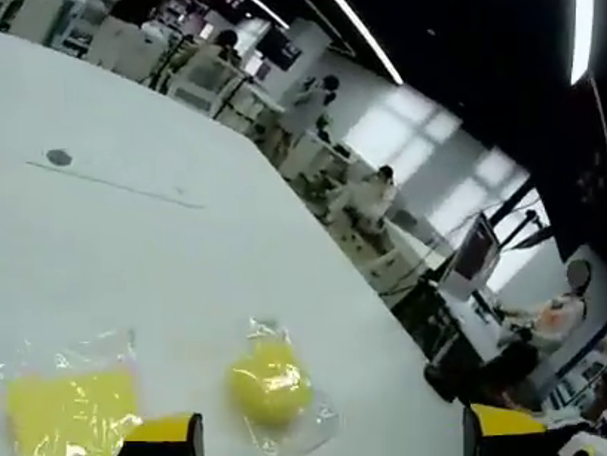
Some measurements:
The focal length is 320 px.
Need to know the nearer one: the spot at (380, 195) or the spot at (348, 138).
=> The spot at (380, 195)
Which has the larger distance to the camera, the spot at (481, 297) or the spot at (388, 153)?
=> The spot at (388, 153)
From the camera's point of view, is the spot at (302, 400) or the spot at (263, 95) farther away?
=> The spot at (263, 95)
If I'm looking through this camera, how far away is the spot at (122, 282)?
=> ~27 cm
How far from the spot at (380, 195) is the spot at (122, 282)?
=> ~392 cm
